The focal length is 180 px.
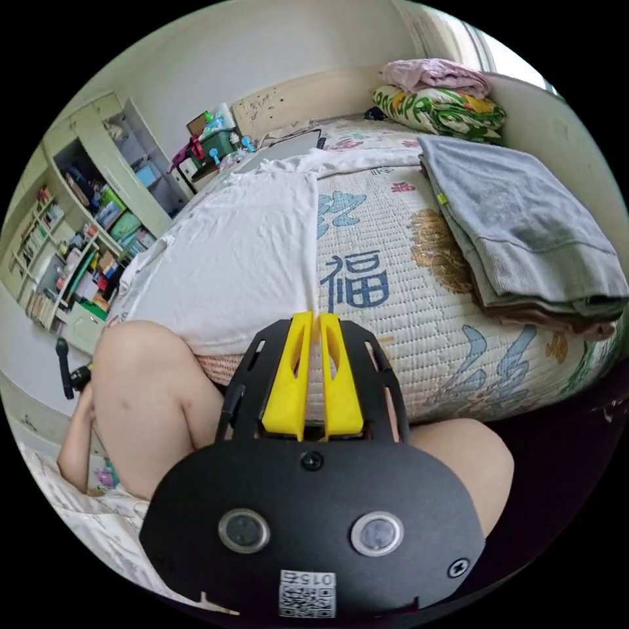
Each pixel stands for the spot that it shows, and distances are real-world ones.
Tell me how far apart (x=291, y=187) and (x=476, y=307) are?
55.9 centimetres

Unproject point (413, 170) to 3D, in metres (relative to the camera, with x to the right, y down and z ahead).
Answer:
(0.310, -0.479, 0.424)

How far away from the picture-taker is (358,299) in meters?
0.274

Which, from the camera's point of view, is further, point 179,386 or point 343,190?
point 343,190

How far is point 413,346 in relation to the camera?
22.4cm

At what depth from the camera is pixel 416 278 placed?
260mm

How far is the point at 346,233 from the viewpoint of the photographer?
0.348 meters

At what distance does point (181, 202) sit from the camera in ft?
9.003

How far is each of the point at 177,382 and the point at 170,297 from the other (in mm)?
282

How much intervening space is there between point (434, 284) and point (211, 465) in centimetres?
31.4

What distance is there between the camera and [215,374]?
1.061 feet

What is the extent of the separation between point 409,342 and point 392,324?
34mm

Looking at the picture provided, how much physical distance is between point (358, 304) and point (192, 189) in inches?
135.85

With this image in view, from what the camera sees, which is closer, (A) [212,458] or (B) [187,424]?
(A) [212,458]

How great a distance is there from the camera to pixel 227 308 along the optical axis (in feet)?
1.033

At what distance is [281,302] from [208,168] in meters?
3.089

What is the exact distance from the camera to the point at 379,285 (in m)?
0.273

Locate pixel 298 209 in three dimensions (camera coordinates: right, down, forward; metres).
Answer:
(-0.041, -0.262, 0.393)

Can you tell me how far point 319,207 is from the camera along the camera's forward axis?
0.426 metres

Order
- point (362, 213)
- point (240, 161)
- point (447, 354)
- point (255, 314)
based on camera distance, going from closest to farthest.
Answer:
point (447, 354) → point (255, 314) → point (362, 213) → point (240, 161)

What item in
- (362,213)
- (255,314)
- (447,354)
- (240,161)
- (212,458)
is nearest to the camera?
(212,458)

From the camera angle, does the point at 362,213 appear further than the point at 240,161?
No

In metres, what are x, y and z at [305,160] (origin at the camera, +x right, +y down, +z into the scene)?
(-0.041, -0.653, 0.588)
